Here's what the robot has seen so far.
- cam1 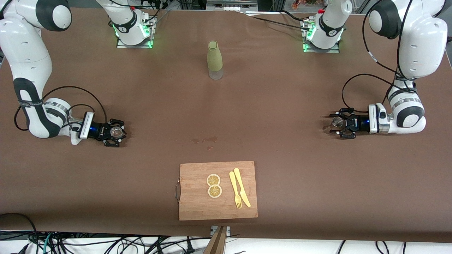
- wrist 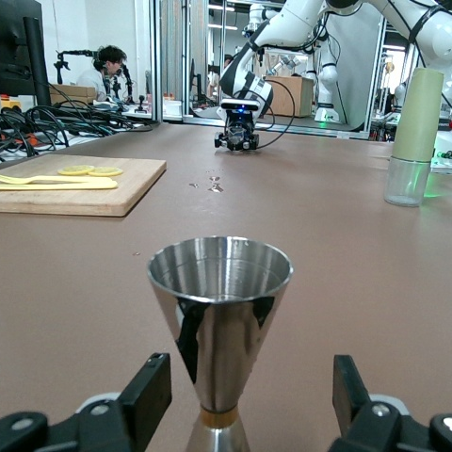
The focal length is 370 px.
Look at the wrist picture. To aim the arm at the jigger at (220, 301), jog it 0.5 cm left and 4.8 cm up.
